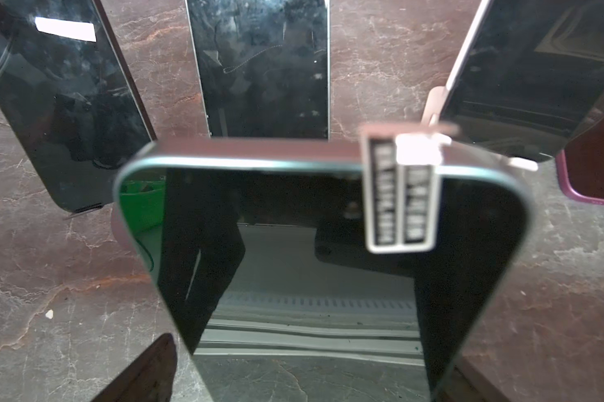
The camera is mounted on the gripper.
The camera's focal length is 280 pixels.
Is the black phone at (571, 11) at a distance of less than 400 mm from the tips of the gripper fingers? Answer yes or no.
=> yes
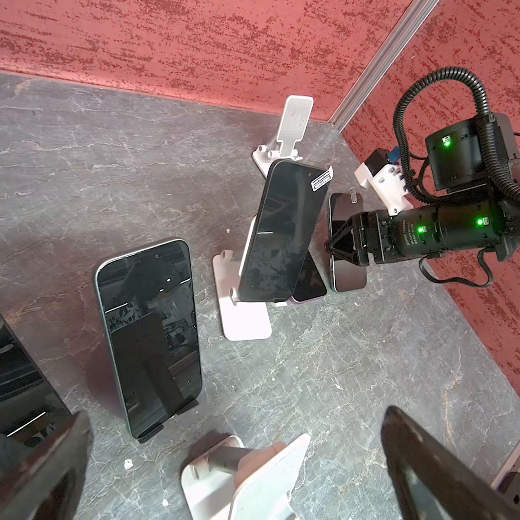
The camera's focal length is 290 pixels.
Is the white stand at (218, 497) at a distance of less than 300 mm from the tips of the gripper fingers? Answer yes or no.
=> yes
